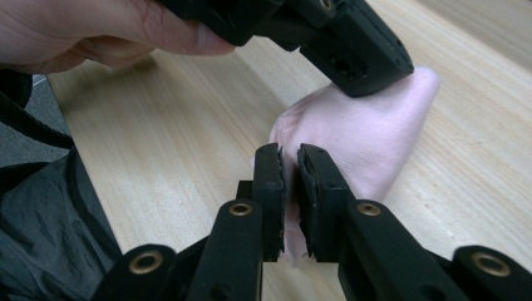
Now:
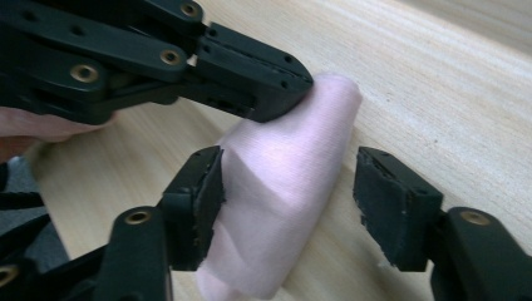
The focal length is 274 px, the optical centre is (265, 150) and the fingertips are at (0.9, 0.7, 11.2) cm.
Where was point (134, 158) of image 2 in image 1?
[184, 110]
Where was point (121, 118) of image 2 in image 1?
[167, 64]
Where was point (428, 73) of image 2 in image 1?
[477, 88]
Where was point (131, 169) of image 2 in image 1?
[179, 120]
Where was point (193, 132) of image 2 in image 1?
[251, 95]
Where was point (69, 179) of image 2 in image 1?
[105, 118]
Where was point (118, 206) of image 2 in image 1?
[162, 153]
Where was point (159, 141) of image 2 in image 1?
[214, 98]
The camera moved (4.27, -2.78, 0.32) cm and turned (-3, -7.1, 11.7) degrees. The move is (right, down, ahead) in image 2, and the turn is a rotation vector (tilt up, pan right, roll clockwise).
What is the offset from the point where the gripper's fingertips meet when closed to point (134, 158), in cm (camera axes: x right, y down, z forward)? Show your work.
Same point in image 1: (184, 110)
Lens distortion: small
Corrected for the turn = (184, 110) rotated by (3, 7.1, -11.7) degrees = (211, 110)
Disparity in x = 211 - 134 = 77 px
Pixels from centre = 211 - 265 = -54 px
Depth = (focal length * move right - pixels from centre * move ahead) / disparity = (274 * 4.27 - (-54) * 0.32) / 77 = (1169.98 - (-17.28)) / 77 = 1187.26 / 77 = 15.4 cm
Right of the camera = (x - centre x) * depth / focal length = (134 - 265) * 15.4 / 274 = -7.4 cm
Down from the camera = (y - centre y) * depth / focal length = (158 - 150) * 15.4 / 274 = 0.4 cm
Offset = (right, down, depth) - fingertips = (-7.4, 0.4, 15.4) - (0.9, 0.7, 11.2) = (-8.3, -0.3, 4.2) cm
If I closed now, would that point be between the fingertips? no
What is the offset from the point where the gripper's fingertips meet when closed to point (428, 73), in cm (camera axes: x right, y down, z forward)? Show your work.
Same point in image 1: (477, 88)
Lens distortion: small
Corrected for the turn = (477, 88) rotated by (3, 7.1, -11.7) degrees = (520, 14)
Disparity in x = 520 - 428 = 92 px
Pixels from centre = 520 - 265 = 255 px
Depth = (focal length * move right - pixels from centre * move ahead) / disparity = (274 * 4.27 - 255 * 0.32) / 92 = (1169.98 - 81.6) / 92 = 1088.38 / 92 = 11.8 cm
Right of the camera = (x - centre x) * depth / focal length = (428 - 265) * 11.8 / 274 = 7.0 cm
Down from the camera = (y - centre y) * depth / focal length = (73 - 150) * 11.8 / 274 = -3.3 cm
Offset = (right, down, depth) - fingertips = (7.0, -3.3, 11.8) - (0.9, 0.7, 11.2) = (6.1, -4.0, 0.6) cm
If I closed now, would that point be between the fingertips? no
